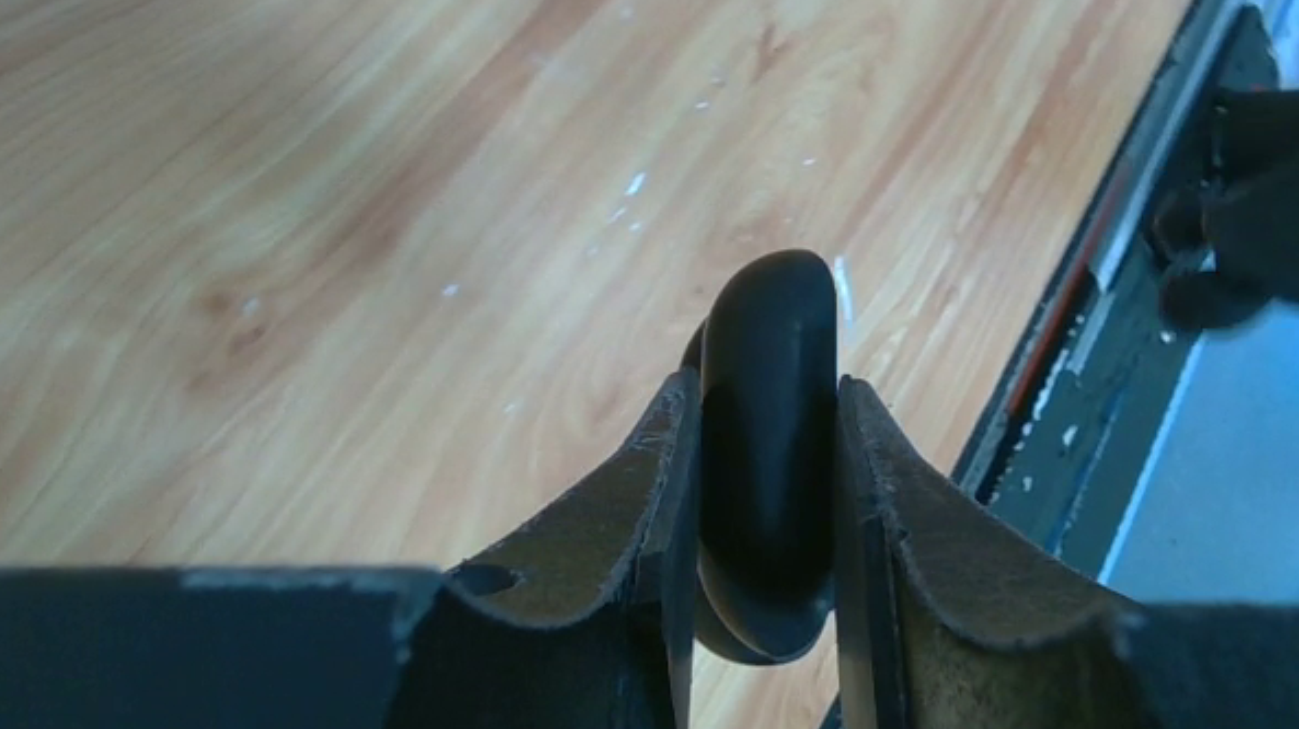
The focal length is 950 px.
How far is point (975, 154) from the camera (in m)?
0.431
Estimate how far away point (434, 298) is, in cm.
26.5
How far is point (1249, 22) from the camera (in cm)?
61.5
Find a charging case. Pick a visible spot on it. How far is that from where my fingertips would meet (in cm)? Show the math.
Where the fingertips would meet: at (772, 396), depth ~ 14.9 cm
Charging case: at (769, 325), depth ~ 14.9 cm
Forward = object depth - fingertip depth = 14.9 - 14.9 = 0.0 cm
Right of the fingertips ~ 0.0 cm
Down from the fingertips ~ -1.1 cm
Distance = sqrt(forward**2 + right**2 + down**2) = sqrt(0.0**2 + 0.0**2 + (-1.1)**2) = 1.1 cm
